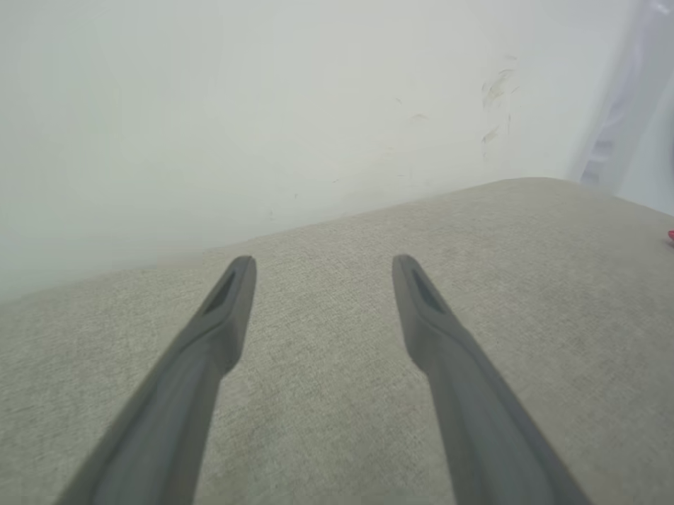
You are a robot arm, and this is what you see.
proximity winner pixel (289, 96) vs pixel (595, 142) ... pixel (289, 96)
proximity winner pixel (181, 40) vs pixel (42, 337) ... pixel (42, 337)
proximity winner pixel (209, 129) vs pixel (346, 404) ... pixel (346, 404)
distance between pixel (595, 142) and pixel (181, 40) ... 42 inches
